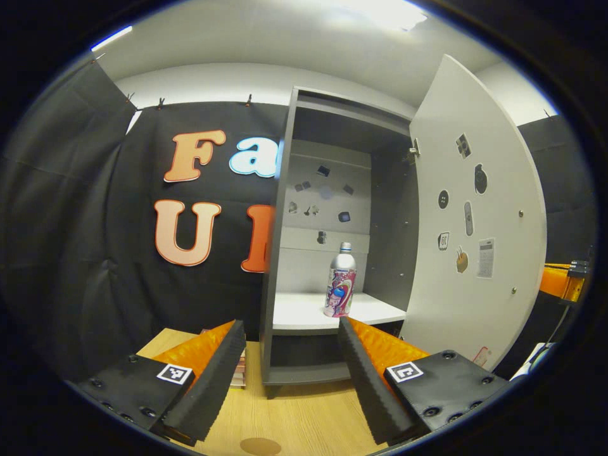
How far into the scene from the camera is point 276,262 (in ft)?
1.221

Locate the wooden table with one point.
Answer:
(297, 406)

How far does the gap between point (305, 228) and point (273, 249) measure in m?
0.340

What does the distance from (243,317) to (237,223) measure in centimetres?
47.5

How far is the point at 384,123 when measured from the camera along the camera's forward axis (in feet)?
1.591

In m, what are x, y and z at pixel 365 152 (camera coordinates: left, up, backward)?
(-0.260, 0.352, -0.764)

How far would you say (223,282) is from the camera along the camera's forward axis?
78.9 cm

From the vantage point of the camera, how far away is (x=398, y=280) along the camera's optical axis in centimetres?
51.4

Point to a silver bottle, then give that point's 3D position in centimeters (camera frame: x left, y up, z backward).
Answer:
(340,282), at (-8.4, -13.9, -44.2)

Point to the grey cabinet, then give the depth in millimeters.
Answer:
(278, 253), 374 millimeters

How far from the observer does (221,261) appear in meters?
0.796

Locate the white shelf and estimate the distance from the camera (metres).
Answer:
(297, 311), 0.475 metres

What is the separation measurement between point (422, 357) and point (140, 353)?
2.689 ft

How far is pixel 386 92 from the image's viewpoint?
1.279 m

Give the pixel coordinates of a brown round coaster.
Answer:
(260, 446)

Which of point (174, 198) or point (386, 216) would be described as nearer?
point (386, 216)

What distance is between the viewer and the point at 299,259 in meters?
0.679

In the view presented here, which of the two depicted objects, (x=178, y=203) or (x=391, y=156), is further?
(x=178, y=203)

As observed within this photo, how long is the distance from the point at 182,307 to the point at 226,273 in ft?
0.971

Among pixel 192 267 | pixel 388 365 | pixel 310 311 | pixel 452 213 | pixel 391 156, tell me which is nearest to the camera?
pixel 388 365

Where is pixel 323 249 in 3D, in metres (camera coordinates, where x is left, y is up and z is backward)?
(-0.070, -0.086, -0.696)

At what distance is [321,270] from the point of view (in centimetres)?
69.1
